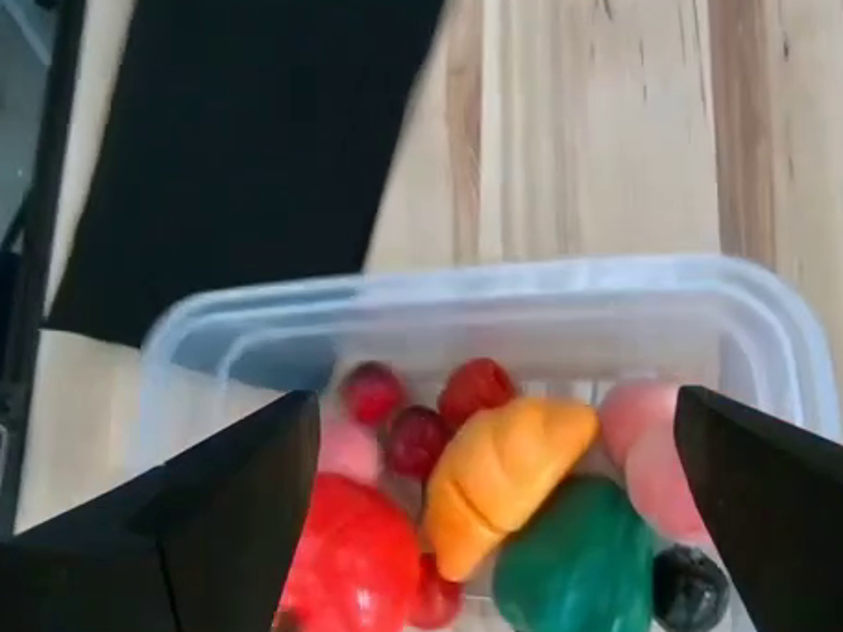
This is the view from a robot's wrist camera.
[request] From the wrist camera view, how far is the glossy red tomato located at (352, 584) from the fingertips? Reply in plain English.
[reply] Straight-line range from the fingertips to the glossy red tomato located at (352, 584): 91 mm.
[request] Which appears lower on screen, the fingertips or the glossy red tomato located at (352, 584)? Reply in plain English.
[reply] The glossy red tomato located at (352, 584) is lower in the image.
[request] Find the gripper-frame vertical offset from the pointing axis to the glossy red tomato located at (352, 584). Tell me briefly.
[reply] Shift 76 mm down.
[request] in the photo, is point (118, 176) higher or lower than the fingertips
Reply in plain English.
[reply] Point (118, 176) is higher in the photo.
